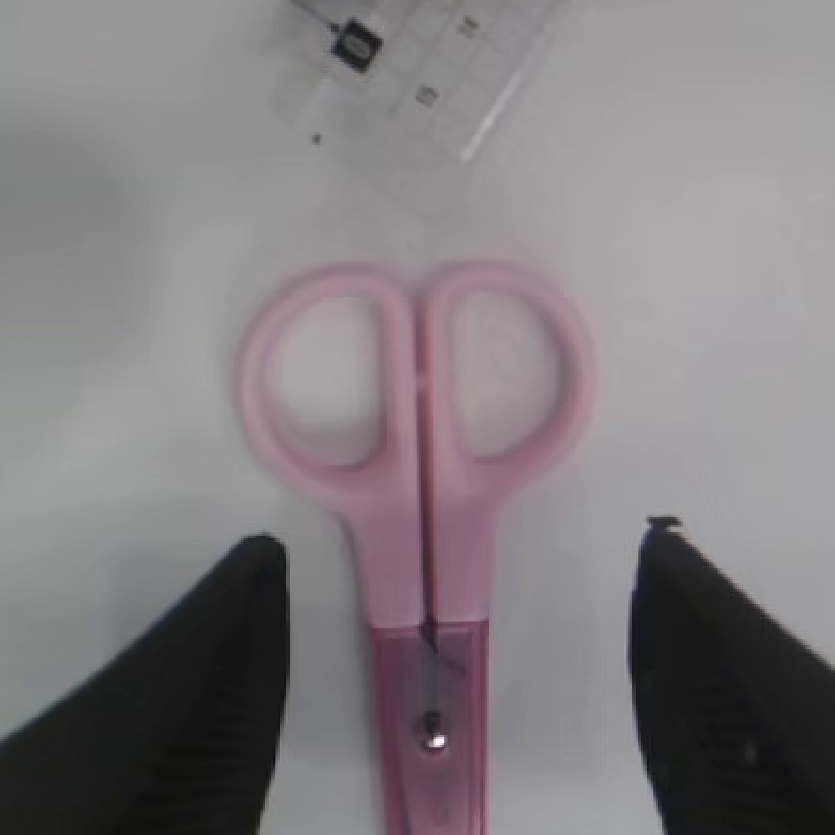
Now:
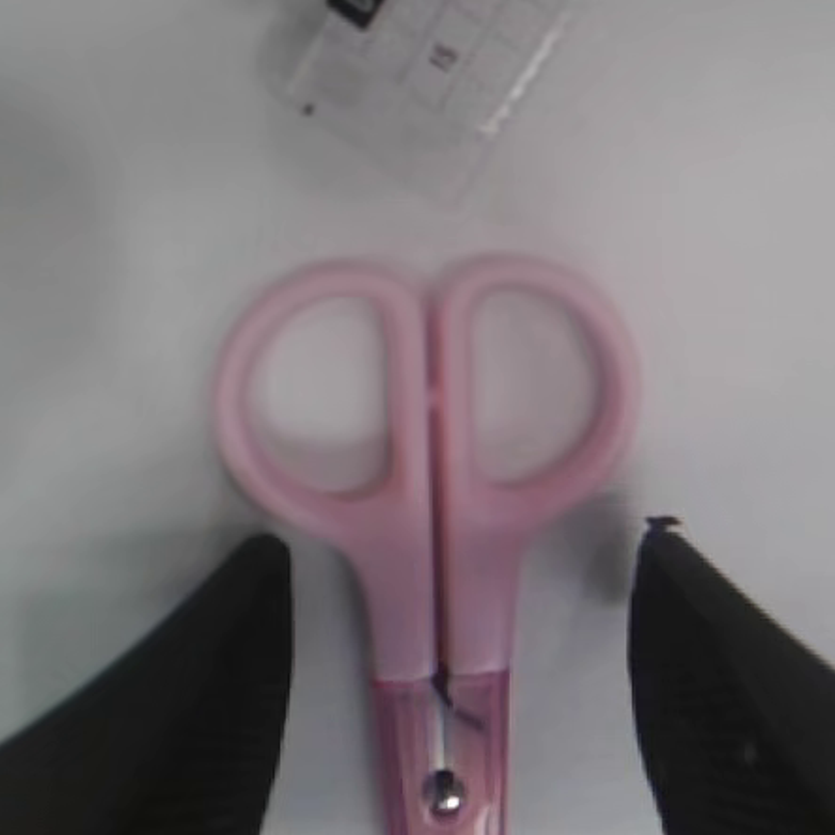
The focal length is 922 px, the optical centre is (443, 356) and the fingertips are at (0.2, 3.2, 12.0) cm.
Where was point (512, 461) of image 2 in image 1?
[489, 438]
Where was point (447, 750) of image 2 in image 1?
[434, 692]
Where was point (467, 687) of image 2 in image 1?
[451, 635]
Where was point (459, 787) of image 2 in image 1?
[445, 726]
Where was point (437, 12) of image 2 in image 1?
[422, 58]
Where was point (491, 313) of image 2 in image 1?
[471, 309]
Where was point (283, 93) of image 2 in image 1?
[294, 126]
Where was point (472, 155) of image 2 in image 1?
[453, 175]
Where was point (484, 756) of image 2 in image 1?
[466, 699]
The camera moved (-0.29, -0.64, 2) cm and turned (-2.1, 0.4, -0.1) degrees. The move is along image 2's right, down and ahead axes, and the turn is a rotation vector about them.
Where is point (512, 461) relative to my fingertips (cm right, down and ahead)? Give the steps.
Match in image 1: (489, 438)
Lens distortion: small
Corrected for the turn = (489, 438) rotated by (2.1, -0.4, 0.1) degrees = (482, 404)
Disparity in y = 404 - 461 = -57 px
Pixels from centre = 404 - 356 = 48 px
Depth = (focal length × move down - pixels from centre × move ahead) / disparity = (922 × (-0.64) - 48 × 2) / (-57) = (-590.08 - 96) / (-57) = -686.08 / (-57) = 12.0 cm
Right of the camera = (x - centre x) × depth / focal length = (512 - 443) × 12.0 / 922 = 0.9 cm
Down from the camera = (y - centre y) × depth / focal length = (461 - 356) × 12.0 / 922 = 1.4 cm
From the fingertips = (right, down, depth) - fingertips = (0.9, 1.4, 12.0) - (0.2, 3.2, 12.0) = (0.7, -1.8, 0.0) cm
Would closing now pinch that exact spot? maybe
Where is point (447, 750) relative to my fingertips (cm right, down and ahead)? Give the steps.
Match in image 1: (434, 692)
Lens distortion: small
Corrected for the turn = (434, 692) rotated by (2.1, -0.4, 0.1) degrees = (427, 654)
Disparity in y = 654 - 750 = -96 px
Pixels from centre = 654 - 356 = 298 px
Depth = (focal length × move down - pixels from centre × move ahead) / disparity = (922 × (-0.64) - 298 × 2) / (-96) = (-590.08 - 596) / (-96) = -1186.08 / (-96) = 12.4 cm
Right of the camera = (x - centre x) × depth / focal length = (447 - 443) × 12.4 / 922 = 0.1 cm
Down from the camera = (y - centre y) × depth / focal length = (750 - 356) × 12.4 / 922 = 5.3 cm
From the fingertips = (right, down, depth) - fingertips = (0.1, 5.3, 12.4) - (0.2, 3.2, 12.0) = (-0.1, 2.1, 0.4) cm
Would closing now pinch that exact spot? no
